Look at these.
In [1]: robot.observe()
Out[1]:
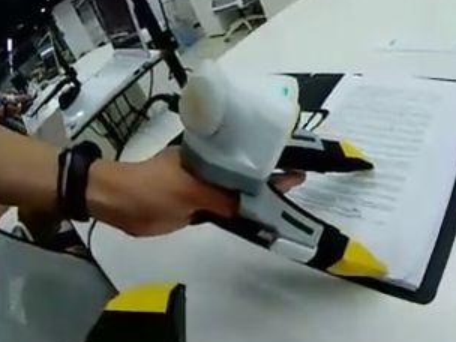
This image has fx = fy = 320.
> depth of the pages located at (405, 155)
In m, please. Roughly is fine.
0.30 m
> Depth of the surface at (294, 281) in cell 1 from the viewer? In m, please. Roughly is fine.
0.28 m
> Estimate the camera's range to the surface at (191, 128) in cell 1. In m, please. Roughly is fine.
0.19 m
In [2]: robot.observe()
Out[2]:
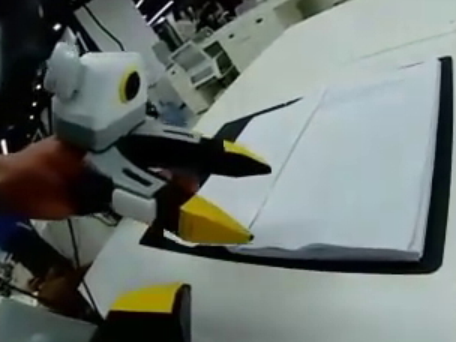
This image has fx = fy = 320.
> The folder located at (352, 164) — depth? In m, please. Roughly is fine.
0.30 m
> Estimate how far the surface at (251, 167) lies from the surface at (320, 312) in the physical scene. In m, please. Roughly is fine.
0.14 m
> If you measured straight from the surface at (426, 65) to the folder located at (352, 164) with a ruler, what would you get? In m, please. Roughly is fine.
0.19 m
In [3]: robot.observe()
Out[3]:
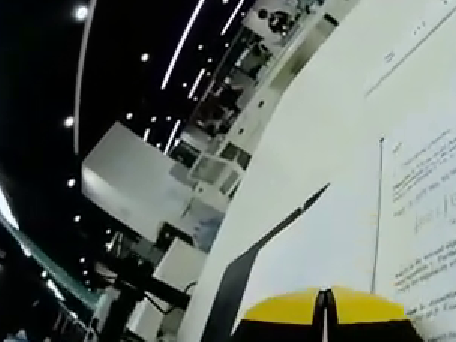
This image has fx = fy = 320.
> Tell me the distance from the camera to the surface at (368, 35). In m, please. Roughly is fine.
0.43 m
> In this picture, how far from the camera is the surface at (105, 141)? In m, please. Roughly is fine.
4.83 m
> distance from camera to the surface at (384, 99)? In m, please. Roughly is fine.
0.25 m
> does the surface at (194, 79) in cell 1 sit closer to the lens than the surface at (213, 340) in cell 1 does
yep
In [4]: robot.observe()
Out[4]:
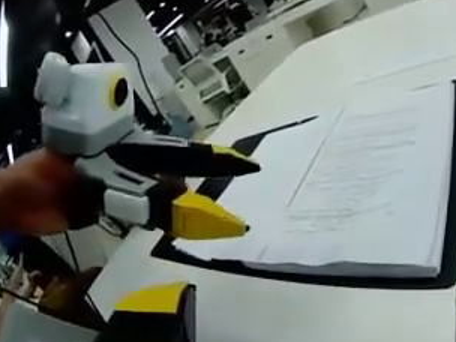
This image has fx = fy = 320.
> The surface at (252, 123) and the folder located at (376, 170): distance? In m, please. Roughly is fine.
0.46 m
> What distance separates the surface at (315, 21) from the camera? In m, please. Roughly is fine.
3.05 m
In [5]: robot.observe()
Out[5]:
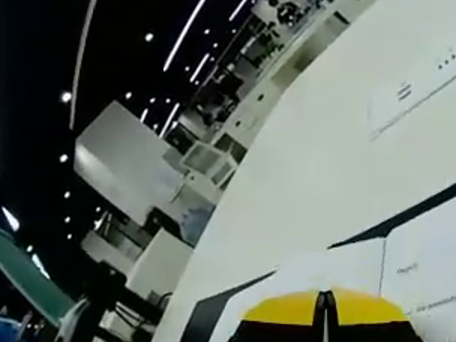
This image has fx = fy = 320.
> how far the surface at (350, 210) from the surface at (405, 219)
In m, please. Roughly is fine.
0.06 m
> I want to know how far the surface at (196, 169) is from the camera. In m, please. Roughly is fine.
3.46 m
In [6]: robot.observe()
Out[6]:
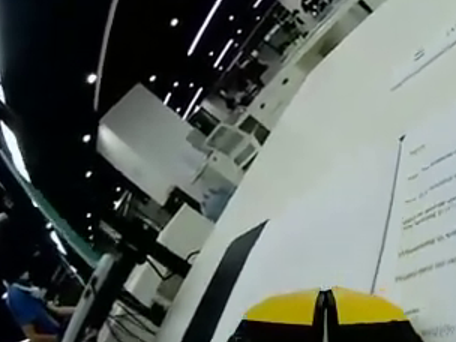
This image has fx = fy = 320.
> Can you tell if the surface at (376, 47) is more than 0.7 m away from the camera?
nope
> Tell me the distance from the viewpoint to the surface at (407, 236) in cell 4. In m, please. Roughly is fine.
0.22 m
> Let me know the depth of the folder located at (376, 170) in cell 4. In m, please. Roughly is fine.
0.31 m
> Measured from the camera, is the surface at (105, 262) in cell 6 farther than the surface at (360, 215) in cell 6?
yep
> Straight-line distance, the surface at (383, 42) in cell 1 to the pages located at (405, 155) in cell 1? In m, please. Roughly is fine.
0.33 m
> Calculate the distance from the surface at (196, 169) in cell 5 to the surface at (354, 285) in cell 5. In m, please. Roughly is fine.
3.33 m
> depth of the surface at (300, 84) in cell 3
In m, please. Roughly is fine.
0.79 m
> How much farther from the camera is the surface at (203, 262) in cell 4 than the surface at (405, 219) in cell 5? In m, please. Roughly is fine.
0.27 m
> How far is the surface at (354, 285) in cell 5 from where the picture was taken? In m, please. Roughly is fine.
0.15 m
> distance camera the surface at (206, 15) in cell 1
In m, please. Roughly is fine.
3.48 m
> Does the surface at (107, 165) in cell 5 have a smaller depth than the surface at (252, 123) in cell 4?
nope
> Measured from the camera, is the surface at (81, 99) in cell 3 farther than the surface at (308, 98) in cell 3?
yep
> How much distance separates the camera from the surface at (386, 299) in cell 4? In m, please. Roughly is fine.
0.21 m
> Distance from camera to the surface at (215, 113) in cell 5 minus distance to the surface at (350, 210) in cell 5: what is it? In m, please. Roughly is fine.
4.77 m
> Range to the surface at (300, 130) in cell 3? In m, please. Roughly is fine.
0.49 m
